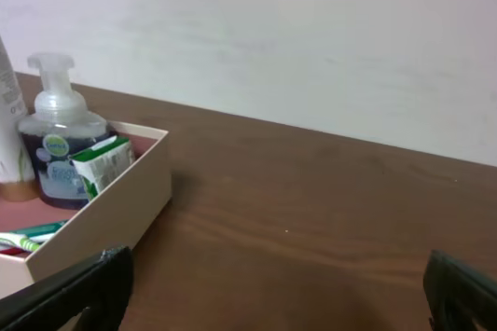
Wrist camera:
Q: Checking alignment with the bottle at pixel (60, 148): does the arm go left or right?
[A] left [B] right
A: [A] left
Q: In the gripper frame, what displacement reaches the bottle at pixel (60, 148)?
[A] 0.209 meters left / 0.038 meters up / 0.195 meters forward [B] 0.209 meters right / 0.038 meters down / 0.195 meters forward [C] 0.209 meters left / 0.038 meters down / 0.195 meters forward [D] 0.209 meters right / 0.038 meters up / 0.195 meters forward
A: [C] 0.209 meters left / 0.038 meters down / 0.195 meters forward
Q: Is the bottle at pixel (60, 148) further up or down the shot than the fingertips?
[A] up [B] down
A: [A] up
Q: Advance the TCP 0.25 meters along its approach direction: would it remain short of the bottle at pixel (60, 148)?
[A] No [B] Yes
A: [A] No
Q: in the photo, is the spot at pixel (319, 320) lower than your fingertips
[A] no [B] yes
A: [B] yes
